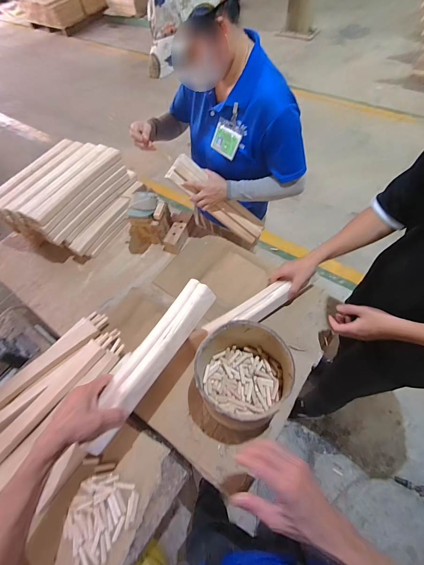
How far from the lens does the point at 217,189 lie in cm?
82.5

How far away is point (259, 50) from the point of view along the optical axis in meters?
0.665

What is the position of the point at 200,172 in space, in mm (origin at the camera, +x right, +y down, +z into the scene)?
(-36, -330, 822)

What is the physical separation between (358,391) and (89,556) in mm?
818

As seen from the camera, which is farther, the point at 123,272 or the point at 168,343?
the point at 123,272

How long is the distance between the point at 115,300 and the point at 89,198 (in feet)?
1.178

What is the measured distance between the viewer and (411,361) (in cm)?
75.4

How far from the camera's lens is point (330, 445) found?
1.268 m

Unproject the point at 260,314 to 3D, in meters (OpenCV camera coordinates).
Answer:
(0.135, 0.088, 0.760)

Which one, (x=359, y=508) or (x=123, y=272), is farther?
(x=359, y=508)

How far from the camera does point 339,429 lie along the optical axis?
4.303 ft

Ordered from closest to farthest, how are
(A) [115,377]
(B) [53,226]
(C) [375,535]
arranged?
(A) [115,377], (B) [53,226], (C) [375,535]

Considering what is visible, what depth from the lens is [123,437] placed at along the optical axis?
69.7cm

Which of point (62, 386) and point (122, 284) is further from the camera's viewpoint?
point (122, 284)

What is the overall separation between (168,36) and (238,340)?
71.7 cm

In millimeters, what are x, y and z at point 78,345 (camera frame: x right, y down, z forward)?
(-373, 175, 765)

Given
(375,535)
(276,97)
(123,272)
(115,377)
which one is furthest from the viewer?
(375,535)

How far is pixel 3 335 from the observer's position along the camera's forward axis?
833 mm

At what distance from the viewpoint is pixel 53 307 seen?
88.1cm

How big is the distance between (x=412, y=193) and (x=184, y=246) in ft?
2.202

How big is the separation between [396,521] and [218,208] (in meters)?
1.437

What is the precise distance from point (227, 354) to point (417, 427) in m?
1.142

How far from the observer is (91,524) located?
1.940 feet
